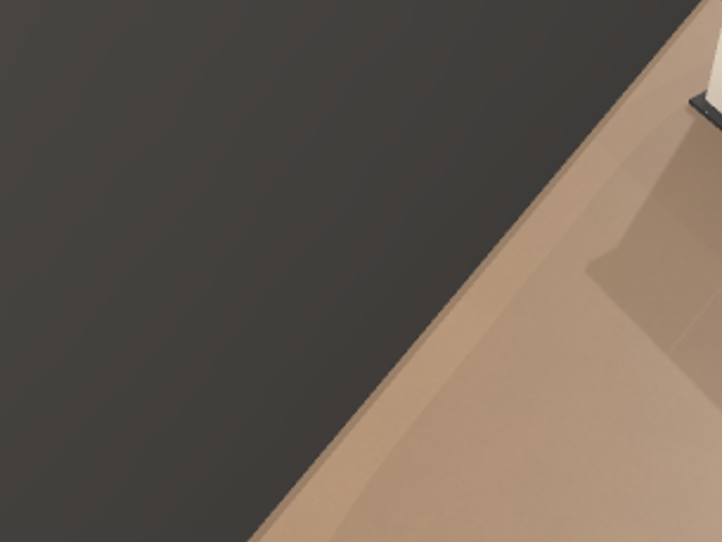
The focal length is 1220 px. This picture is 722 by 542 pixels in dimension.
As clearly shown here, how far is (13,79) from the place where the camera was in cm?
40.7

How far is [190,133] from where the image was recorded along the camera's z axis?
1.651 ft

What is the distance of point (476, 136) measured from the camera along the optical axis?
29.79 inches

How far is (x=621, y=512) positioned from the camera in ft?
0.493

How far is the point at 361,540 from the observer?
0.150 m

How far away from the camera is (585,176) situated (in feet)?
0.609

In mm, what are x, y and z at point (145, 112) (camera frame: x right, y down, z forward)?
(-83, -61, 472)

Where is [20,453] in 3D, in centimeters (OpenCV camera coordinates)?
(-14.0, 7.5, 50.6)

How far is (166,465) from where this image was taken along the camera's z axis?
61.5 centimetres

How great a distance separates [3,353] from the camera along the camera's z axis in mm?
468

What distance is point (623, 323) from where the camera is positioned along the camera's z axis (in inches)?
6.62

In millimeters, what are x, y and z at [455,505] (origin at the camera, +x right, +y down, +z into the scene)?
(12, 29, 152)
